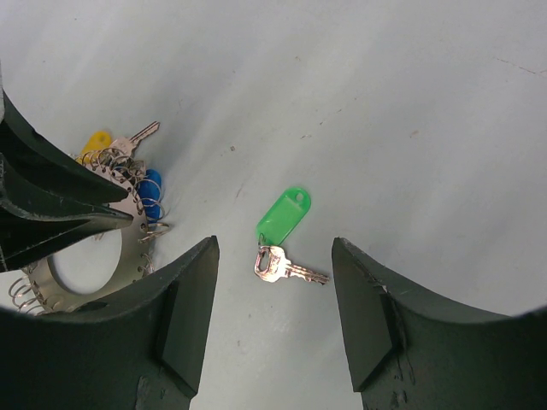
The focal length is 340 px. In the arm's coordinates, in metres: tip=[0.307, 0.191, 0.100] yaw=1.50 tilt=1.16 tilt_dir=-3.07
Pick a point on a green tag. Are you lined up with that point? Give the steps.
Green tag: at (293, 204)
Spot straight below the gripper: (313, 260)
Error right in the picture ≈ -0.013 m
Error up in the picture ≈ 0.039 m
Picture right, in the arm's axes = (cos(yaw), sin(yaw)) = (cos(1.50), sin(1.50)) = (0.071, 0.997)
Picture up, in the arm's axes = (-sin(yaw), cos(yaw)) = (-0.997, 0.071)
Move = error right × picture right + error up × picture up = -0.013 × (0.071, 0.997) + 0.039 × (-0.997, 0.071) = (-0.040, -0.010) m
New position = tip + move = (0.307, 0.191) + (-0.040, -0.010) = (0.267, 0.181) m
Length of the move = √((-0.040)² + (-0.010)²) = 0.041 m
Lined up (within 0.02 m)? 0.041 ≥ 0.02, so no
